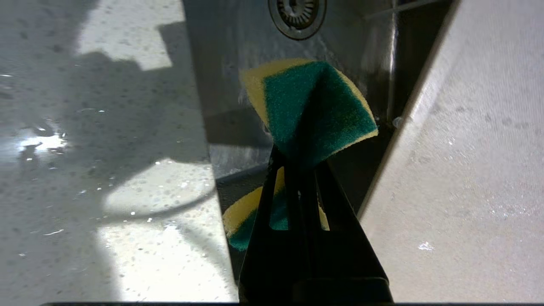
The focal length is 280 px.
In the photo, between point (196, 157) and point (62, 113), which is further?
point (196, 157)

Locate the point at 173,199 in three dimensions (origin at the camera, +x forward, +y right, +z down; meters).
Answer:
(0.204, -0.072, 0.031)

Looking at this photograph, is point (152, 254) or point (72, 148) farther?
point (152, 254)

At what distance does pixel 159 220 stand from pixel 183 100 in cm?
8.9

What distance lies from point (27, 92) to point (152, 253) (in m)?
0.13

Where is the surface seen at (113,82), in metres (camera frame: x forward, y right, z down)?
(0.165, -0.095, -0.045)

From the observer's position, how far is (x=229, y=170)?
46.1 cm

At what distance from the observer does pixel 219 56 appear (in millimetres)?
408

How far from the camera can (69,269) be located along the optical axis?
0.595 ft

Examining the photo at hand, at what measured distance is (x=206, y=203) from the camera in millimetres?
217

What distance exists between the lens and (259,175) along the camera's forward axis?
18.64 inches

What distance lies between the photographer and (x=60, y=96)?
6.09 inches

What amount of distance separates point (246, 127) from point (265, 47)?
132 mm

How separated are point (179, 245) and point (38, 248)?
0.283 ft

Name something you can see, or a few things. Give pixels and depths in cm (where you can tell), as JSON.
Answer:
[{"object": "counter", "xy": [85, 169], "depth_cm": 17.0}, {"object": "sponge", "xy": [310, 106]}]

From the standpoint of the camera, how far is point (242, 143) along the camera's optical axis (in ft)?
1.51

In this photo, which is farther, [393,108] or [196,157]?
[393,108]

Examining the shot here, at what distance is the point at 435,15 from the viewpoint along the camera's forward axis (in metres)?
0.49
